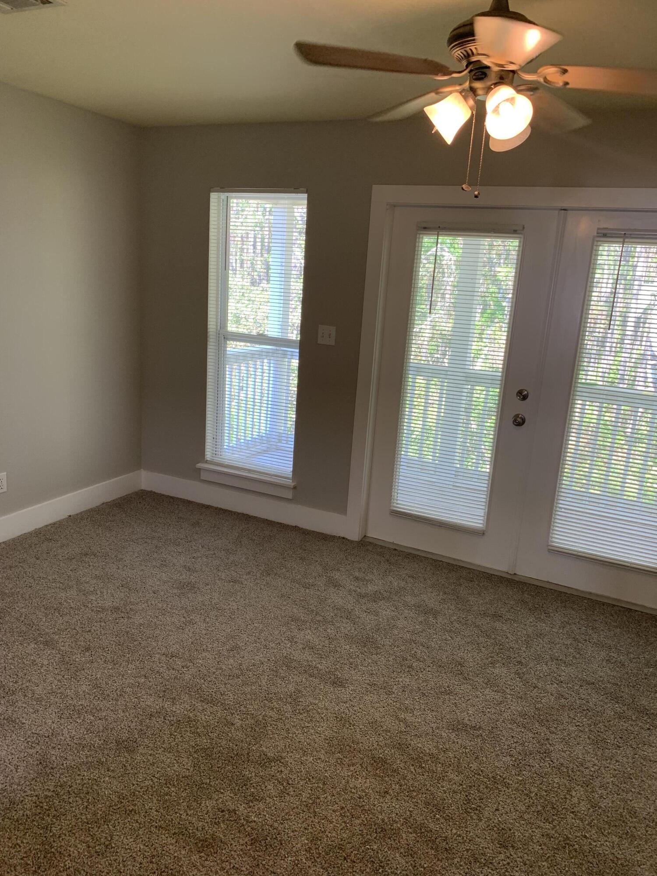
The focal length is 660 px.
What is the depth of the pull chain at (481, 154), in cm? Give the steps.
Edge pixels: (484, 119), (476, 198)
Actual size ≈ 21.3 cm
Size in pixels = √((484 − 476)² + (198 − 119)²) = 79 px
Distance from the camera = focal length × actual size / size in pixels = 660 × 21.3 / 79 = 177.9 cm
